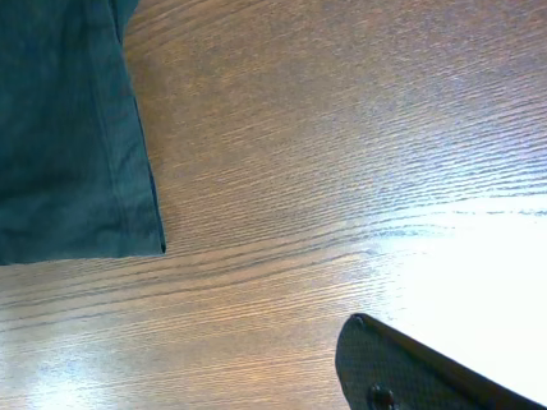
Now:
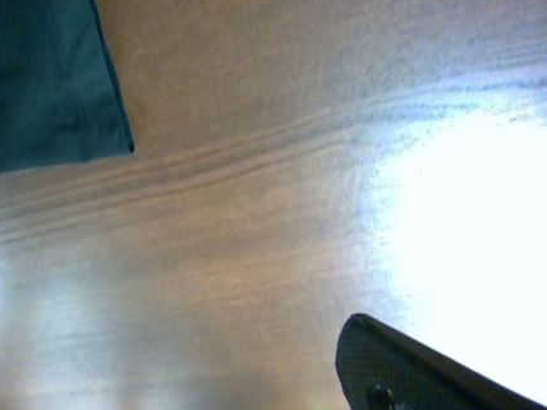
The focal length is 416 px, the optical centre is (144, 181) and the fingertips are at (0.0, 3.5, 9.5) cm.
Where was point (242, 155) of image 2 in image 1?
[267, 259]
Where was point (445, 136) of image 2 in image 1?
[455, 252]
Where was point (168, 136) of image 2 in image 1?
[198, 237]
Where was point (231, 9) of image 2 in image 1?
[259, 134]
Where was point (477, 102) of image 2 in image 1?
[482, 224]
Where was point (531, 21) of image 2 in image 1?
[523, 159]
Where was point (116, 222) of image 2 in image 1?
[145, 313]
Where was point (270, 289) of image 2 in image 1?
[292, 389]
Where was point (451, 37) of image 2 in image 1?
[453, 168]
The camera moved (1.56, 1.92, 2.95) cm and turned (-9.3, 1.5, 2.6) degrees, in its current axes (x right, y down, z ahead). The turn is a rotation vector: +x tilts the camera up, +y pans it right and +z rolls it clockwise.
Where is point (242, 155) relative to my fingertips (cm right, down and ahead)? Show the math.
In image 1: (267, 259)
Lens distortion: small
With the camera's turn undone = (267, 259) rotated by (9.3, -1.5, -2.6) degrees = (255, 185)
Shift in y = 185 - 155 = 30 px
Pixels from centre = 185 - 181 = 4 px
Depth = (focal length * move down - pixels from centre * move ahead) / shift = (416 * 1.92 - 4 * 2.95) / 30 = (798.72 - 11.8) / 30 = 786.92 / 30 = 26.2 cm
Right of the camera = (x - centre x) * depth / focal length = (242 - 144) * 26.2 / 416 = 6.2 cm
Down from the camera = (y - centre y) * depth / focal length = (155 - 181) * 26.2 / 416 = -1.6 cm
Offset = (right, down, depth) - fingertips = (6.2, -1.6, 26.2) - (0.0, 3.5, 9.5) = (6.2, -5.1, 16.7) cm
Between the fingers? no
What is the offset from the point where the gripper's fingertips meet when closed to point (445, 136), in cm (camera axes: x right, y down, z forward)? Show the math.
In image 1: (455, 252)
Lens distortion: small
With the camera's turn undone = (455, 252) rotated by (9.3, -1.5, -2.6) degrees = (436, 170)
Shift in y = 170 - 136 = 34 px
Pixels from centre = 170 - 181 = -11 px
Depth = (focal length * move down - pixels from centre * move ahead) / shift = (416 * 1.92 - (-11) * 2.95) / 34 = (798.72 - (-32.45)) / 34 = 831.17 / 34 = 24.4 cm
Right of the camera: about 17.8 cm
Down from the camera: about -2.7 cm
Offset = (right, down, depth) - fingertips = (17.8, -2.7, 24.4) - (0.0, 3.5, 9.5) = (17.8, -6.2, 14.9) cm
Between the fingers? no
